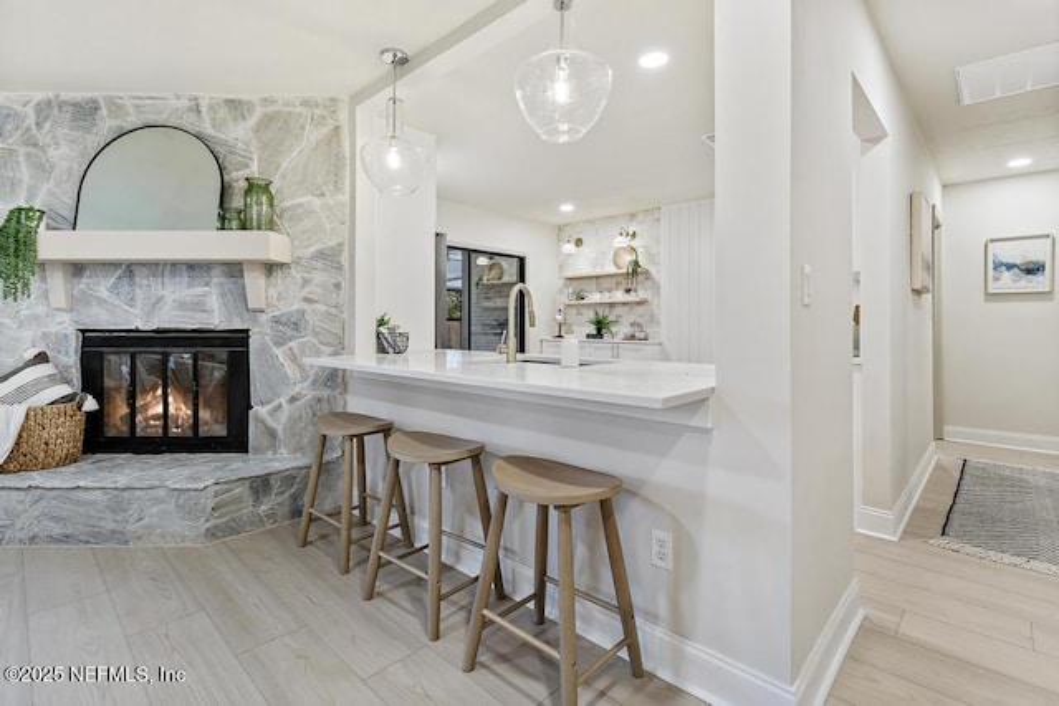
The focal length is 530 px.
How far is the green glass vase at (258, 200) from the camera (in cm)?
295.1
